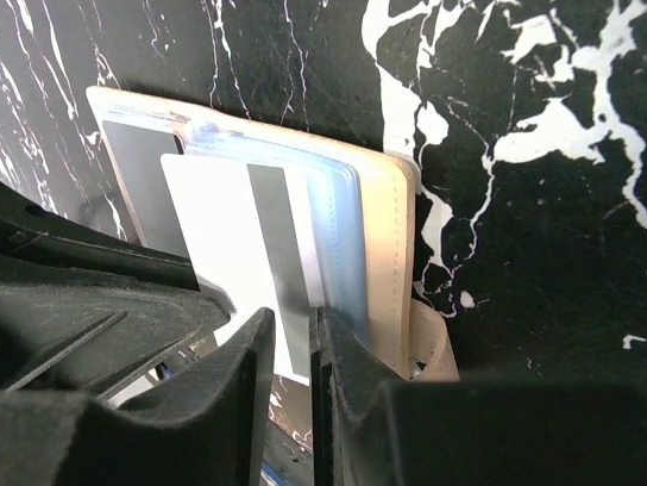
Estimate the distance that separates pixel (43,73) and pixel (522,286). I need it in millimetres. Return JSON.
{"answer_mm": 260}

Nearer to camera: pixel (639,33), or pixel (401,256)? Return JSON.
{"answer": "pixel (639,33)"}

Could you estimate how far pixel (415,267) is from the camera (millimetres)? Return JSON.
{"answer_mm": 122}

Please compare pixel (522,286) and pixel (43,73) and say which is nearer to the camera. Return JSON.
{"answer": "pixel (522,286)"}

